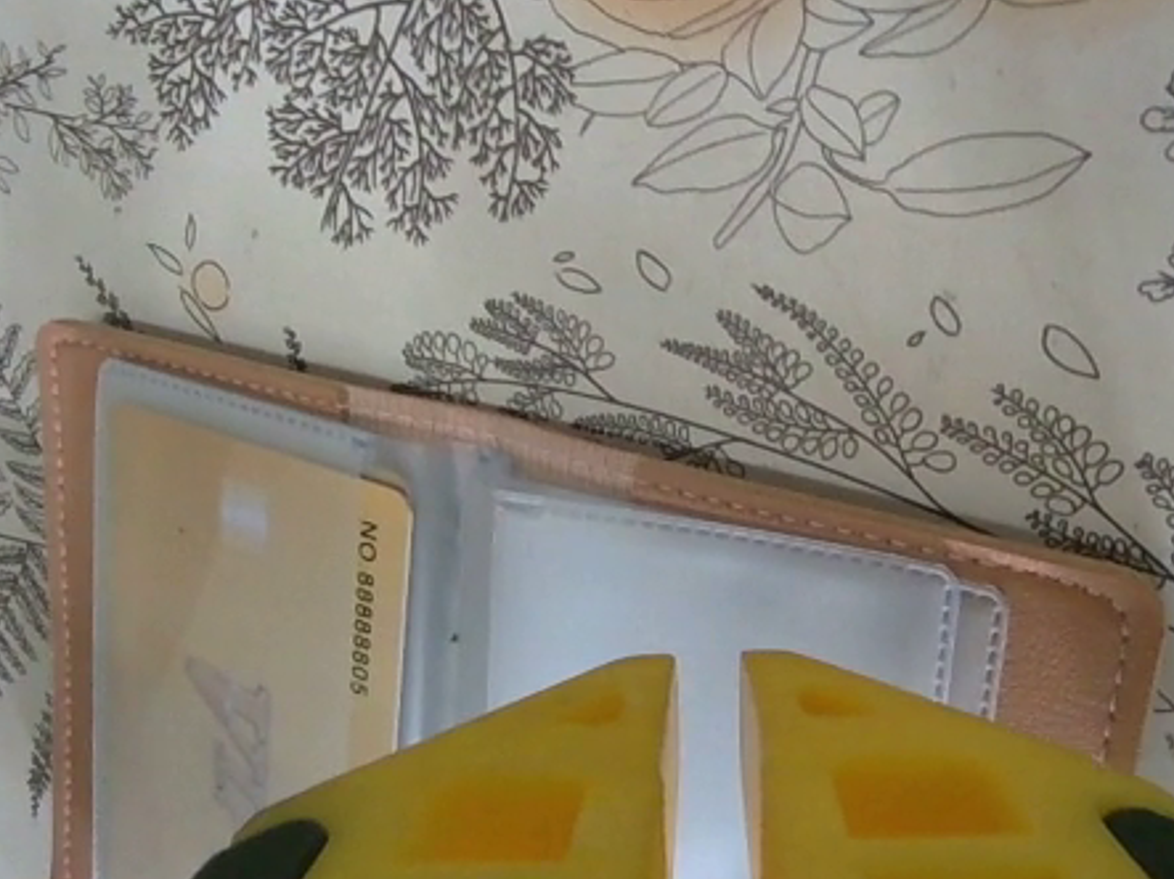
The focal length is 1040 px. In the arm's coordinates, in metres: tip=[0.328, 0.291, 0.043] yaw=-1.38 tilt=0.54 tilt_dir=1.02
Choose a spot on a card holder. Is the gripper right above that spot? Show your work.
Card holder: at (568, 554)
Where the gripper would land: (806, 596)
Offset right in the image ≈ -0.032 m
Offset up in the image ≈ 0.001 m
Image right, in the arm's axes = (cos(yaw), sin(yaw)) = (cos(-1.38), sin(-1.38)) = (0.190, -0.982)
Image up, in the arm's axes = (-sin(yaw), cos(yaw)) = (0.982, 0.190)
Move = offset right · image right + offset up · image up = -0.032 · (0.190, -0.982) + 0.001 · (0.982, 0.190) = (-0.005, 0.032) m
Target = tip + move = (0.328, 0.291) + (-0.005, 0.032) = (0.323, 0.323) m
Length of the move = √((-0.005)² + 0.032²) = 0.032 m
Lined up (within 0.02 m)? 0.032 ≥ 0.02, so no
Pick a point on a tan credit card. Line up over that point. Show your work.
Tan credit card: at (250, 562)
Where the gripper would land: (806, 596)
Offset right in the image ≈ -0.080 m
Offset up in the image ≈ -0.003 m
Image right, in the arm's axes = (cos(yaw), sin(yaw)) = (cos(-1.38), sin(-1.38)) = (0.190, -0.982)
Image up, in the arm's axes = (-sin(yaw), cos(yaw)) = (0.982, 0.190)
Move = offset right · image right + offset up · image up = -0.080 · (0.190, -0.982) + (-0.003) · (0.982, 0.190) = (-0.018, 0.078) m
Target = tip + move = (0.328, 0.291) + (-0.018, 0.078) = (0.310, 0.369) m
Length of the move = √((-0.018)² + 0.078²) = 0.080 m
Lined up before the move (within 0.02 m)? 0.080 ≥ 0.02, so no
